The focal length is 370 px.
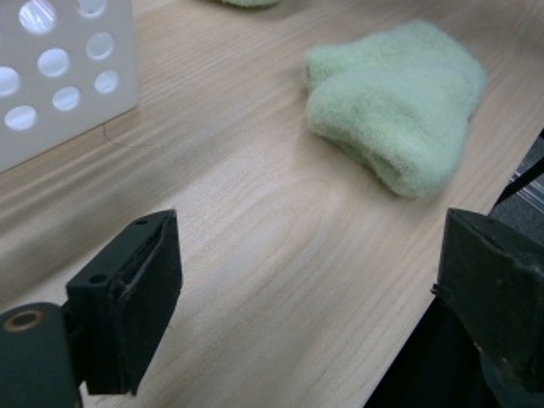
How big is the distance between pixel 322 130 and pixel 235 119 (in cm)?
3.9

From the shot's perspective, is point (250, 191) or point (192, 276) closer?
point (192, 276)

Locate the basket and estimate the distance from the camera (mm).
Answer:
(5, 84), 105 mm

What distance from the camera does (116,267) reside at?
0.223 ft

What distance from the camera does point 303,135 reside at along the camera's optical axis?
0.554 ft

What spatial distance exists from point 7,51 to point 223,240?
0.272 ft

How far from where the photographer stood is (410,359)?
0.131 m

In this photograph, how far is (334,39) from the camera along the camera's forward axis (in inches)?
8.29

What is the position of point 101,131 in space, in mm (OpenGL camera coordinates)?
(-67, 29, -147)

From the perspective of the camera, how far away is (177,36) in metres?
0.184

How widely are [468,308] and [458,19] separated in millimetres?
245

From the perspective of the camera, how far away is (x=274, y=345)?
0.120 meters

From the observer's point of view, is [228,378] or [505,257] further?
[228,378]

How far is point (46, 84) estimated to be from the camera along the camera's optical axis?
11.4 cm

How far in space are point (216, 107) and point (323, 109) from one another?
0.049 m

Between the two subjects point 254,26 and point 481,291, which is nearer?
point 481,291

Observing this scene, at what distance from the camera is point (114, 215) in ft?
0.430

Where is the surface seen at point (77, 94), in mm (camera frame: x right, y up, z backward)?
(-66, 37, -126)
